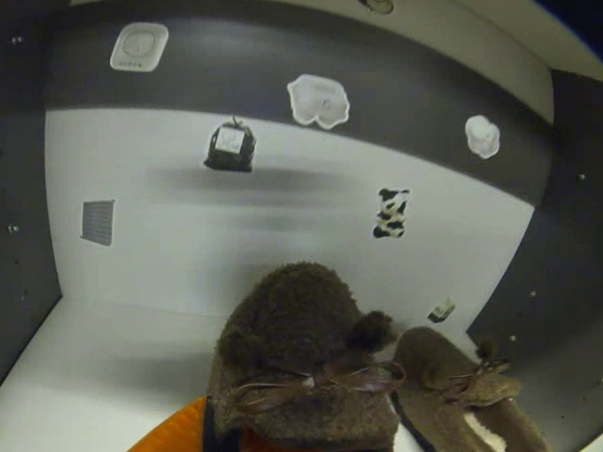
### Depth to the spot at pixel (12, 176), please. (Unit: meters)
Approximately 0.134 m.

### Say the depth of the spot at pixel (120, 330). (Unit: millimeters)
209 mm or so.

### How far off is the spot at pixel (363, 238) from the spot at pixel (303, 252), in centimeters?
That's roughly 5.4 cm.

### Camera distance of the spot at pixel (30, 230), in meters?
Approximately 0.164 m.

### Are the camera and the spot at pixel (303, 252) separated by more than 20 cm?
Yes

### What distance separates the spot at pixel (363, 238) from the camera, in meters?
It's about 0.263 m away.

